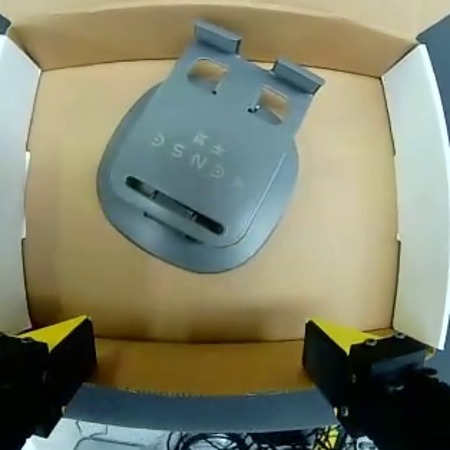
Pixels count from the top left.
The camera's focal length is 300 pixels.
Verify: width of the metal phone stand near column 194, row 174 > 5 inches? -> no
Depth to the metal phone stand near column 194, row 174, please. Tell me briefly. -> From the lens, the metal phone stand near column 194, row 174 is about 4.3 inches away.
